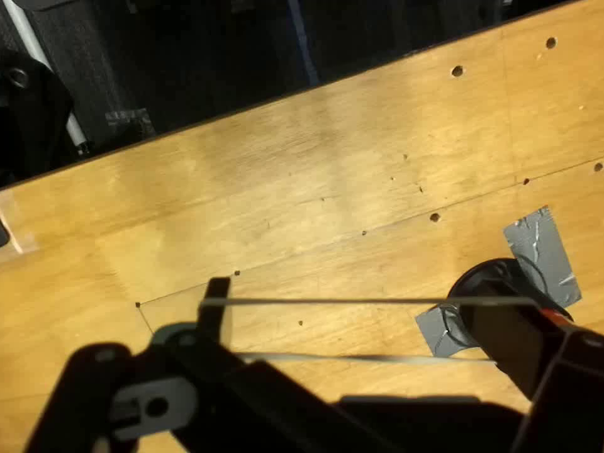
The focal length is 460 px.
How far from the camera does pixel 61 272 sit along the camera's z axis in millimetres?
417

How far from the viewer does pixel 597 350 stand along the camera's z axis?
0.382 ft

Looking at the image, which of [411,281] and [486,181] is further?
[411,281]

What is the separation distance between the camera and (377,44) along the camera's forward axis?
3.825ft

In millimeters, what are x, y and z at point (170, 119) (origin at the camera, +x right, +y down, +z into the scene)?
(-338, -273, 1161)

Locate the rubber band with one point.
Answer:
(341, 301)

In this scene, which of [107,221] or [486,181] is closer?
[107,221]

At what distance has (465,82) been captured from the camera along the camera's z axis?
406mm

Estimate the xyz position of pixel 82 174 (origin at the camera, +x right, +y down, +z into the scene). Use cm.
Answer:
(-19.0, -4.5, 38.7)

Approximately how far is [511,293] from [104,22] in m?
1.044

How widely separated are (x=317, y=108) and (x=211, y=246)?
0.520ft

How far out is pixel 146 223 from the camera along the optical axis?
41.1 centimetres

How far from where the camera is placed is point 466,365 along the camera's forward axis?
1.732 ft

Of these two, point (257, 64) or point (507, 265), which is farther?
point (257, 64)

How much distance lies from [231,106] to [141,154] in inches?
32.25

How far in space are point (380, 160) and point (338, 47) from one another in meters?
0.827

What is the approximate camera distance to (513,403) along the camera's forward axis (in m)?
0.560

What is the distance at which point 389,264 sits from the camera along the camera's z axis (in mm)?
464
